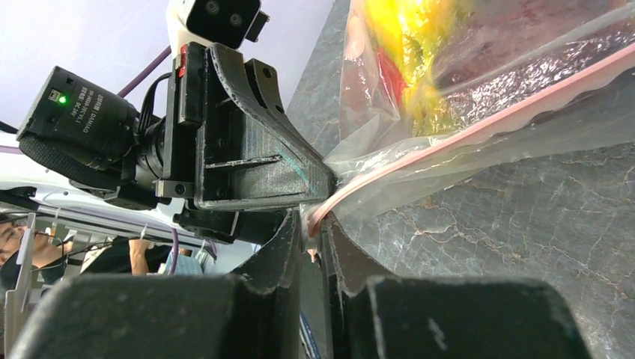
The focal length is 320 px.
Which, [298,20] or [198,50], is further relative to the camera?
[298,20]

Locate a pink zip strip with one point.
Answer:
(479, 127)

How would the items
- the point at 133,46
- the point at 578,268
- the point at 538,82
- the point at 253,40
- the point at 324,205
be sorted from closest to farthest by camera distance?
the point at 324,205 < the point at 578,268 < the point at 538,82 < the point at 253,40 < the point at 133,46

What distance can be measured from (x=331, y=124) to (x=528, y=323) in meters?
0.46

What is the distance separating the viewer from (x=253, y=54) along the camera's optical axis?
69.4 cm

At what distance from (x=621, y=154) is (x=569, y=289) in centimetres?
7.7

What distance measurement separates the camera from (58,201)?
437 mm

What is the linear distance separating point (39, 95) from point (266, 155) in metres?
0.16

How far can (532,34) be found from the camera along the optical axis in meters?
0.20

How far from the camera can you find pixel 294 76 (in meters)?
0.73

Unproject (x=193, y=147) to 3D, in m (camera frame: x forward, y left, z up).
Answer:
(0.199, 0.075, 0.020)

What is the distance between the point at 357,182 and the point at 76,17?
702 millimetres

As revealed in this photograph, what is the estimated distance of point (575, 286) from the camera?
17.0 cm

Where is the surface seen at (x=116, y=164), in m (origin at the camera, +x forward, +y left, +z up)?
(0.252, 0.156, 0.013)

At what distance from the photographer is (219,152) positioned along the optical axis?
0.622ft

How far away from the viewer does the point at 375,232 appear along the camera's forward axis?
32.4 cm

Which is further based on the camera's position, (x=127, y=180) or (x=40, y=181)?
(x=40, y=181)

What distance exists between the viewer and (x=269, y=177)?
6.68 inches
